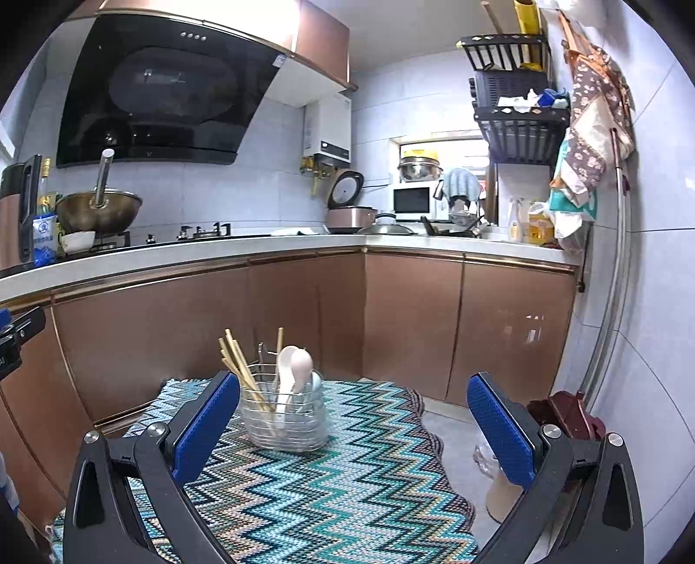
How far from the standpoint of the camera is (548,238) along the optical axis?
3.470 ft

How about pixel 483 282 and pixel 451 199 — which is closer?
pixel 483 282

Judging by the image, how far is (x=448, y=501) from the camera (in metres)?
0.272

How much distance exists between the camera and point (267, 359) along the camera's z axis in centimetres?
82.6

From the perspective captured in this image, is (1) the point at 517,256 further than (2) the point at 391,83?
No

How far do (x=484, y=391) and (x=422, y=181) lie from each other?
162.8 cm

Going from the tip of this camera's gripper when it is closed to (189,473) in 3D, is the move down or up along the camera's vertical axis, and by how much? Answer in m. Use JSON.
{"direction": "down", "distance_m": 0.024}

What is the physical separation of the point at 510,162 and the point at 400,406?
1401mm

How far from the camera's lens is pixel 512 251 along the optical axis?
0.829m

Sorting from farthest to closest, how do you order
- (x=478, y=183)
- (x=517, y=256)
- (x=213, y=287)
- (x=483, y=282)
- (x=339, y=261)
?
(x=478, y=183)
(x=339, y=261)
(x=483, y=282)
(x=517, y=256)
(x=213, y=287)

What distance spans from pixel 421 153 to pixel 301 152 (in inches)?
29.25

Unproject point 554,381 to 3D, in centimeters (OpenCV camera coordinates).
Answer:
(78.5, 33.5, 79.4)

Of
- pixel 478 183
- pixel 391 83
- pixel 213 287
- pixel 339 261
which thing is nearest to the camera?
pixel 213 287

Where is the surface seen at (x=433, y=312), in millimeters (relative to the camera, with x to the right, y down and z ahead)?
(324, 67, 1059)

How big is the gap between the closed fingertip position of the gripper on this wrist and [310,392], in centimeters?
27.2

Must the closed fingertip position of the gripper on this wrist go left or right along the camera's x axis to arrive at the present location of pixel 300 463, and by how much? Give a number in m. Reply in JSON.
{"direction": "left", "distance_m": 0.085}

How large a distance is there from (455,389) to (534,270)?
598mm

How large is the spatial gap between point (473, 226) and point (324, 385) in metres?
1.064

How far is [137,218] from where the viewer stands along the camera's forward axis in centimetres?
81.4

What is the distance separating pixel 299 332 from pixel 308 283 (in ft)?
0.584

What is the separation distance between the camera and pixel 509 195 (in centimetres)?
122.1

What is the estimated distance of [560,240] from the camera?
2.121 feet

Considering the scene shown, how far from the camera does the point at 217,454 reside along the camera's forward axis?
35.3cm

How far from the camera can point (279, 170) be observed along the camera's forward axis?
54.55 inches

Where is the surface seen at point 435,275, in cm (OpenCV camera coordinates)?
(32.5, -7.9, 102.3)

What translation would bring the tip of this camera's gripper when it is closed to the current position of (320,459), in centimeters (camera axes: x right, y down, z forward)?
(-5.4, 22.9, 24.4)

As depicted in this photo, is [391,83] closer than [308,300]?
No
